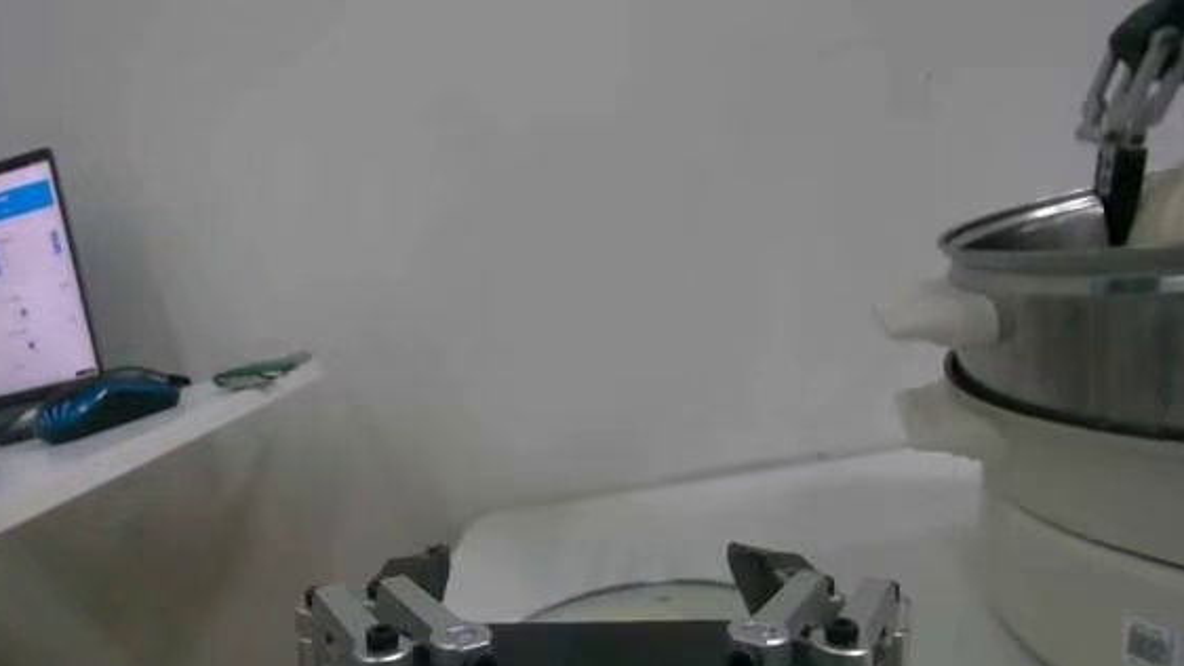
### In this image, is the cream-white handle seen at (953, 428) narrower than 4.3 centimetres? Answer yes or no.
Yes

